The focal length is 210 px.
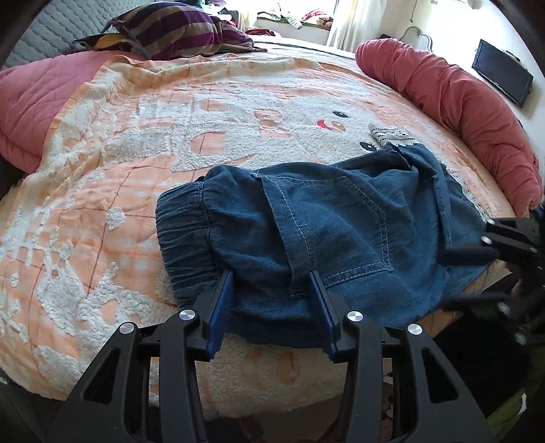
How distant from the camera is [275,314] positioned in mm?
110

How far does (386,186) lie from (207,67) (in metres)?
0.495

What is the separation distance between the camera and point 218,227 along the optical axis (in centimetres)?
12.4

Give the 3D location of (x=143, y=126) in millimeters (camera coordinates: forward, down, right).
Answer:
(257, -152, -197)

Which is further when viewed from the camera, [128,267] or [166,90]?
[166,90]

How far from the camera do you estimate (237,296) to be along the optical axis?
116mm

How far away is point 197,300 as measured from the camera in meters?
0.089

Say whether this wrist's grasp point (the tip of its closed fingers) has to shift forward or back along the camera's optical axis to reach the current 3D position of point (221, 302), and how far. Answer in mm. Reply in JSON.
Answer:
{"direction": "back", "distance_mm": 42}

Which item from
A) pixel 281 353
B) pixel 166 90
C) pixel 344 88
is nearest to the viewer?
pixel 281 353

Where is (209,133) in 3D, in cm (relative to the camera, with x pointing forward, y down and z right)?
(26.4, -12.7, -8.4)

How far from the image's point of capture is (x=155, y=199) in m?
0.180

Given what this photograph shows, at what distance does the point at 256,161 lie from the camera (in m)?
0.236

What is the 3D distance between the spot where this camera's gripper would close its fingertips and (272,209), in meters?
0.044

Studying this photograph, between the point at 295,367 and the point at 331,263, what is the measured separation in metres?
0.079

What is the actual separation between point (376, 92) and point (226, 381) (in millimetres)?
815

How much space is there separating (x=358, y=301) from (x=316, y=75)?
65.7cm

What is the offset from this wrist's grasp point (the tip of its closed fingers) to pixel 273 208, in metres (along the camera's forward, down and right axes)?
(0.002, -0.045, 0.002)

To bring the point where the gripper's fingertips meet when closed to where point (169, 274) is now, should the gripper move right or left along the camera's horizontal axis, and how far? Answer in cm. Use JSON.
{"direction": "left", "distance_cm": 6.3}

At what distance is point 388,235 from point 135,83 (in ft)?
1.832

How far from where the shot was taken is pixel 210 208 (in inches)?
4.88

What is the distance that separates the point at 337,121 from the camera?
339mm

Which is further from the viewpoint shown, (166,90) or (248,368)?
(166,90)

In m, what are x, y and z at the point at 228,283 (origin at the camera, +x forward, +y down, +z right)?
(0.105, 0.031, -0.022)

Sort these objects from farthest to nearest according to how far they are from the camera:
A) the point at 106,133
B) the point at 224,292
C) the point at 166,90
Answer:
the point at 166,90 → the point at 106,133 → the point at 224,292

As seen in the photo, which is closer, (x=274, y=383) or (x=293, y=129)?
(x=274, y=383)

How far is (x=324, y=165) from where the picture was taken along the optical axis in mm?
190

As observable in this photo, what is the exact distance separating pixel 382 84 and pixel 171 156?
0.827 metres
